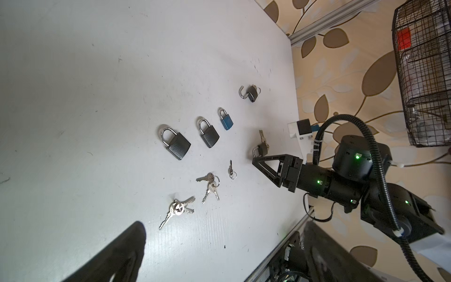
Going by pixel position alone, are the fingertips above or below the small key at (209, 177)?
In the picture, the fingertips are below the small key at (209, 177).

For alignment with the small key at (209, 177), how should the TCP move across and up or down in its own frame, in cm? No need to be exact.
In the gripper frame, pointing the fingers straight at the small key at (209, 177) calls for a shift of 3 centimetres to the left and 10 centimetres down.

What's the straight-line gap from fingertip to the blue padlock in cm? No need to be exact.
The blue padlock lies roughly 26 centimetres from the fingertips.

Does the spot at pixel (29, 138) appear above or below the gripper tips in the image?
In the image, the spot at pixel (29, 138) is above the gripper tips.

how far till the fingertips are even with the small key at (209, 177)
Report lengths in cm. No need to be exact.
To be level with the small key at (209, 177), the gripper must still advance 17 centimetres.

